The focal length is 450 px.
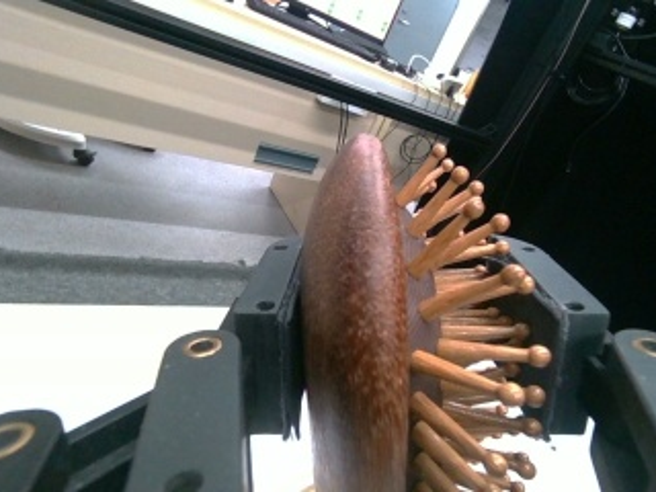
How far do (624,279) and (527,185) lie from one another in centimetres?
38.9

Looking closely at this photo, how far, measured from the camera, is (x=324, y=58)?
124.9cm

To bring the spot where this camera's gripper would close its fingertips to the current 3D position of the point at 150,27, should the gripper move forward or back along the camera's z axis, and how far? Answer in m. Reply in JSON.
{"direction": "forward", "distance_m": 0.685}

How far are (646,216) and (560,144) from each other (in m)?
0.325

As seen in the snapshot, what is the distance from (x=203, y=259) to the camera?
4.782 ft

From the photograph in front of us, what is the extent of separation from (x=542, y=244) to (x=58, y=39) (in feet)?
4.567

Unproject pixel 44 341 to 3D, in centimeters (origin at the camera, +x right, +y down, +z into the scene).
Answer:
(-18.5, 6.2, 30.1)

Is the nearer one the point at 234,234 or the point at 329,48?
the point at 329,48

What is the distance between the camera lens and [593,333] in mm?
79

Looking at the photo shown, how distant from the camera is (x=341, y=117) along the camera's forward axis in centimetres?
140.2

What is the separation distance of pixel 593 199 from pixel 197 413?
1398 mm

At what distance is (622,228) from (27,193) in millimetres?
1714

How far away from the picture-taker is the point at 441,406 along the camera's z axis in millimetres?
90

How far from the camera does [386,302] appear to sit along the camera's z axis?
0.240 feet

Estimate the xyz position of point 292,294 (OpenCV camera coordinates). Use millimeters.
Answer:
(-7, 10, 94)

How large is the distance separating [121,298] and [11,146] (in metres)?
0.805

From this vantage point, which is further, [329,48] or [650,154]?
[329,48]

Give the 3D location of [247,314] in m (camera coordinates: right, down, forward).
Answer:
(-0.015, 0.013, 0.083)

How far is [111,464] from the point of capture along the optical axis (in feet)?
0.223

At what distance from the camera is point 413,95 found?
1.427m

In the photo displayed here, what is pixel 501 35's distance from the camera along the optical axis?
3.704 feet

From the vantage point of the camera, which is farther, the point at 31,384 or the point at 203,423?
the point at 31,384

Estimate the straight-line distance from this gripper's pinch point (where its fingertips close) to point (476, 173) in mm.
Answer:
1254

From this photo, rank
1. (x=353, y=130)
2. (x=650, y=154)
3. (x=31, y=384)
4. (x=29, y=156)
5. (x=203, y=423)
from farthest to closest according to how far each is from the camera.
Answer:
1. (x=29, y=156)
2. (x=353, y=130)
3. (x=650, y=154)
4. (x=31, y=384)
5. (x=203, y=423)

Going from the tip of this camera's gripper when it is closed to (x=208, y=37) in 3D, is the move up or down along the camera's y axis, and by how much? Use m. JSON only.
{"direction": "up", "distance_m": 0.395}

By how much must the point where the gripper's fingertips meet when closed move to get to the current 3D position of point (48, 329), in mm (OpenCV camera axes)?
(-206, 49, 200)

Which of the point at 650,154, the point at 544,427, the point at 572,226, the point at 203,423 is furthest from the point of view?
the point at 572,226
